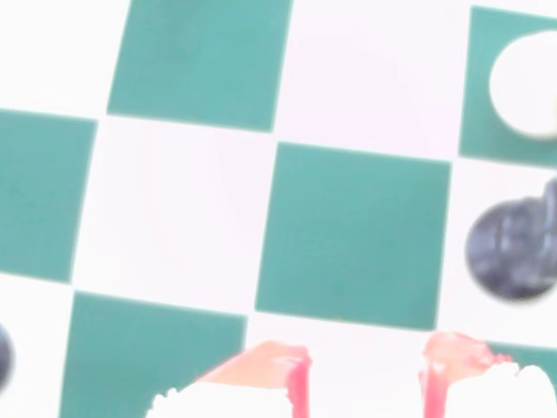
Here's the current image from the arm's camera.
**Report the depth value at the point at 63,289. Measure in cm.**
It's roughly 17.9 centimeters from the lens.

**How distant is the point at 480,155 from the point at 434,56 in cm?**
Just about 2.3 centimeters.

**What's the z-distance of the point at 434,56 from the camera in cm?**
About 18.6 centimeters from the camera.

**dist the point at 63,289 to the point at 41,116 in cm?**
The distance is about 3.7 centimeters.

**The point at 100,405 from the point at 102,102, distance in cm?**
~6.3 centimeters

